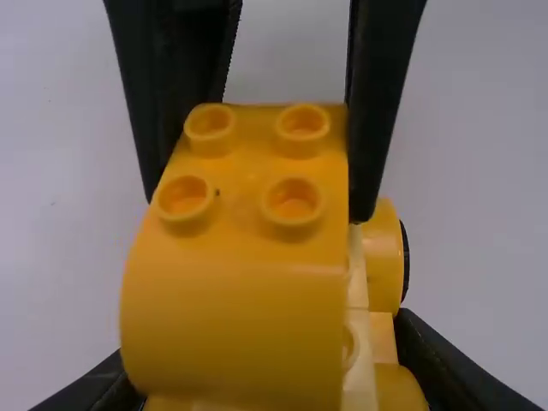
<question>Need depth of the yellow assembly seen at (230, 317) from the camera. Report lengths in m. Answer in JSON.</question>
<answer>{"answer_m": 0.046}</answer>
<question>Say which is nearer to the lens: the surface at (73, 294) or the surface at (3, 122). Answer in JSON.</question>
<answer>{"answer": "surface at (73, 294)"}</answer>
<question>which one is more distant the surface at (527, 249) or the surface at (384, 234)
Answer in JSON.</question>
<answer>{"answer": "surface at (527, 249)"}</answer>
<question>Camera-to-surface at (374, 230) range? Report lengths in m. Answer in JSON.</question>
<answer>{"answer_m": 0.079}</answer>
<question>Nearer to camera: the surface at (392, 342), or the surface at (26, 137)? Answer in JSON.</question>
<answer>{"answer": "surface at (392, 342)"}</answer>
